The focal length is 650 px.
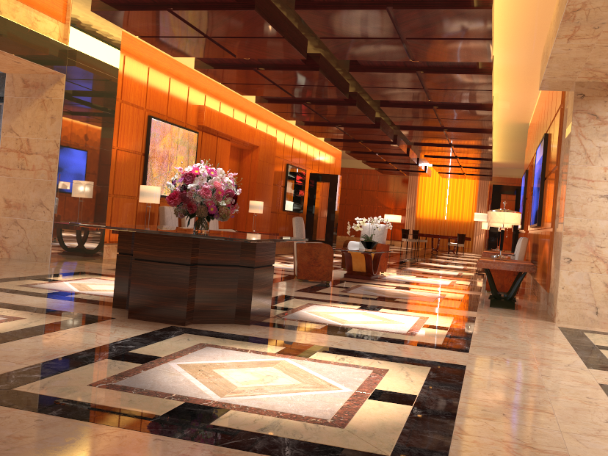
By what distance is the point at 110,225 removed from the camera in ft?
17.9

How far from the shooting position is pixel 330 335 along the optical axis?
5333 mm

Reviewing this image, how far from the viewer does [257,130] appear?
16.8 m

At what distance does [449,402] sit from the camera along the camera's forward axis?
3567mm

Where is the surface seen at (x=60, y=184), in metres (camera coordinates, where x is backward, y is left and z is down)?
(-9.58, 3.56, -0.64)

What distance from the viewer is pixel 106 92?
10.5m

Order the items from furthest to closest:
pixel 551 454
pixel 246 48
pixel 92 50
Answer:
pixel 92 50, pixel 246 48, pixel 551 454

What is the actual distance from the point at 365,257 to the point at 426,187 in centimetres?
2180

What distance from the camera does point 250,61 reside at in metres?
10.4

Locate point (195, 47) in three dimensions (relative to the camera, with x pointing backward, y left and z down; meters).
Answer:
(-9.40, 1.56, -2.61)

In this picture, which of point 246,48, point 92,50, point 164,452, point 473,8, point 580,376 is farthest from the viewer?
point 92,50

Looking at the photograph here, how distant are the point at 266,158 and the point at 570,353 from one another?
13.0 meters

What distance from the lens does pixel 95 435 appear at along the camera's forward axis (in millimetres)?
2632

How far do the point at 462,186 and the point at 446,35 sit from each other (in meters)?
24.5

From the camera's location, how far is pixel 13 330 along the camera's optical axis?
4.54 metres

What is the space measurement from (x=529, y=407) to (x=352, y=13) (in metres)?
5.06

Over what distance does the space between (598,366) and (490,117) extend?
28.7 feet

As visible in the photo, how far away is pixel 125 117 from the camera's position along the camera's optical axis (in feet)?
36.7

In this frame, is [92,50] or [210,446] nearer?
[210,446]

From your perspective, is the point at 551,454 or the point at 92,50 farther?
the point at 92,50

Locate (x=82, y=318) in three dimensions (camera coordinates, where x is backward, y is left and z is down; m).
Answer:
(-5.23, 1.76, 0.72)

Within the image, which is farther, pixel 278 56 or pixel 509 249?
pixel 509 249

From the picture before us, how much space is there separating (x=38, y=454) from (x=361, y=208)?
101 ft
